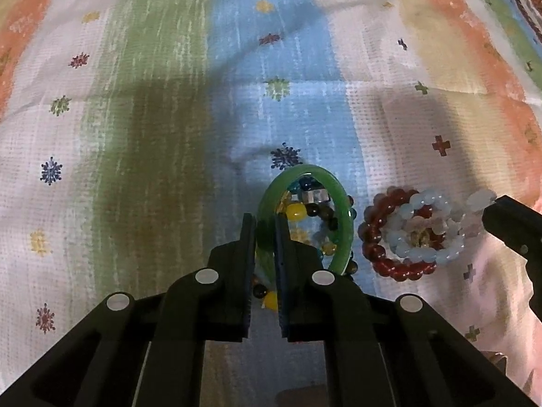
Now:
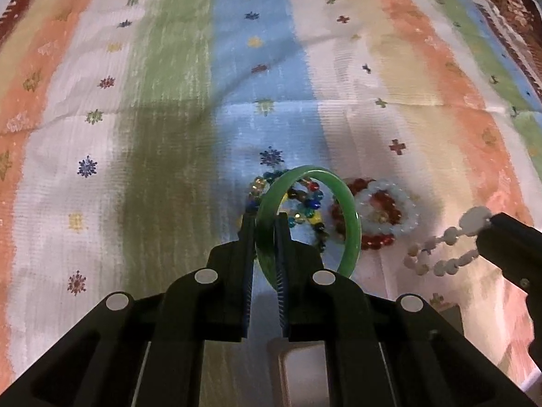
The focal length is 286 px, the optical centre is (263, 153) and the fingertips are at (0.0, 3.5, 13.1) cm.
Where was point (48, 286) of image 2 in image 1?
[17, 317]
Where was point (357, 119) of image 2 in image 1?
[394, 108]
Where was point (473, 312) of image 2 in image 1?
[507, 342]
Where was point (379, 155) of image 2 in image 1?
[420, 156]
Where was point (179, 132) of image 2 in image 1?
[164, 122]
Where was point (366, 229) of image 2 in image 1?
[404, 255]
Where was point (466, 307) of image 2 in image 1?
[500, 338]
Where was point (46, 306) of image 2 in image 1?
[16, 339]
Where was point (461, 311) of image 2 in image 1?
[494, 343]
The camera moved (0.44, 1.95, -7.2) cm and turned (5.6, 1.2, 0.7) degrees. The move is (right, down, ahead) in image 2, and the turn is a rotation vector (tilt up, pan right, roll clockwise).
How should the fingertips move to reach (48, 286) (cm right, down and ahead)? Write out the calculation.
In image 1: (17, 317)
Lens distortion: too large to triangulate
Depth by eye ≈ 18.1 cm
Right of the camera ≈ -19.4 cm
Down from the camera ≈ 12.0 cm
Offset = (right, down, depth) - fingertips = (-19.4, 12.0, 18.1) - (0.0, 3.5, 13.1) = (-19.4, 8.5, 5.0) cm
Between the fingers? no
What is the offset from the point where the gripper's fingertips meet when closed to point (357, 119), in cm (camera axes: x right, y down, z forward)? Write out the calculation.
In image 1: (394, 108)
Lens distortion: too large to triangulate
Depth by eye ≈ 30.6 cm
Right of the camera ≈ 10.5 cm
Down from the camera ≈ -3.8 cm
Offset = (right, down, depth) - fingertips = (10.5, -3.8, 30.6) - (0.0, 3.5, 13.1) = (10.5, -7.3, 17.5) cm
Between the fingers? no
